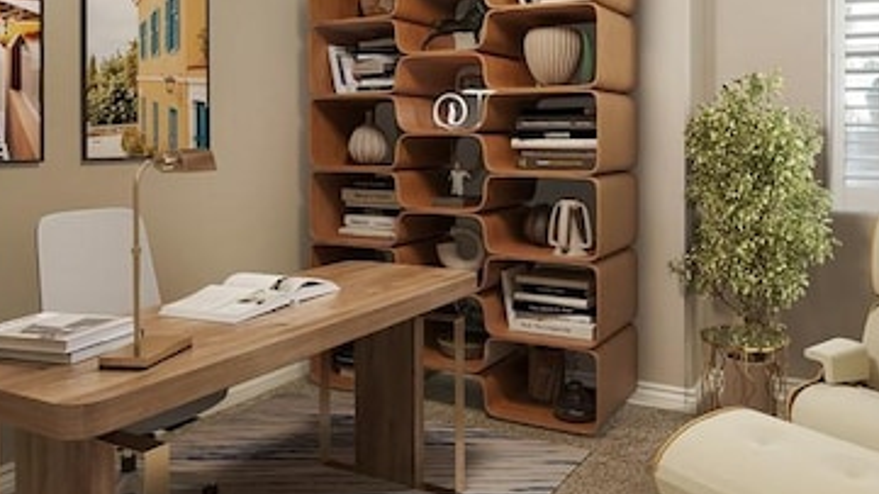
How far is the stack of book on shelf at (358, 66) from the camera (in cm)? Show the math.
Endpoints: (326, 55), (399, 55)
Physical size ≈ 36.6 cm
Apparent size = 399 − 326 = 73 px
Focal length ≈ 740 px
Depth = focal length × physical size ÷ apparent size = 740 × 36.6 ÷ 73 = 371.0 cm
